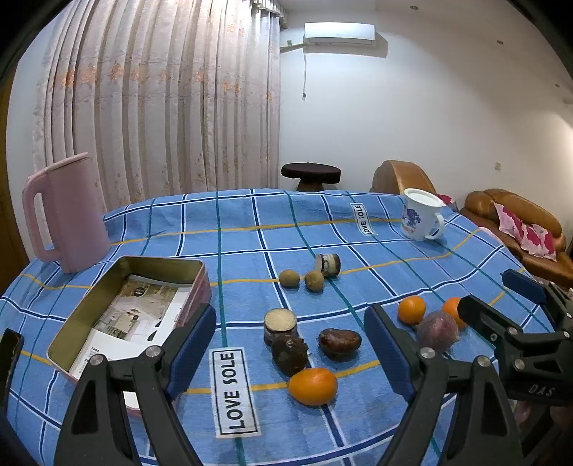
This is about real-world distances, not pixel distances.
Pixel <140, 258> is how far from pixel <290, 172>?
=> 199.3 cm
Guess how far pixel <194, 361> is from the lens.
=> 8.1 cm
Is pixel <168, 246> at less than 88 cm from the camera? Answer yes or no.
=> yes
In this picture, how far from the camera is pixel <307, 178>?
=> 212.7 cm
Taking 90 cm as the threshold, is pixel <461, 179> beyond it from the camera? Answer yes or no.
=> yes
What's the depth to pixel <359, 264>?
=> 35.0 cm
